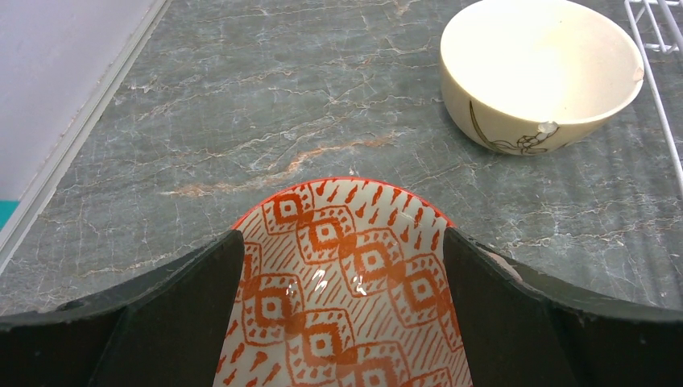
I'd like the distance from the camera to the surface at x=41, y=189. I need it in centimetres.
26.5 centimetres or so.

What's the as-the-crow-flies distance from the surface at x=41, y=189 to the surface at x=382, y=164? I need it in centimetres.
Just about 26.2 centimetres.

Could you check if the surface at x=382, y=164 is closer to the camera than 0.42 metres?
yes

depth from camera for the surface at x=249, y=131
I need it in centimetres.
Roughly 27.4 centimetres.

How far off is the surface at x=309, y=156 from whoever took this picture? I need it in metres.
Around 0.259 metres.

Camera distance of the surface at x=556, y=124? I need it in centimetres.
18.3 centimetres from the camera.

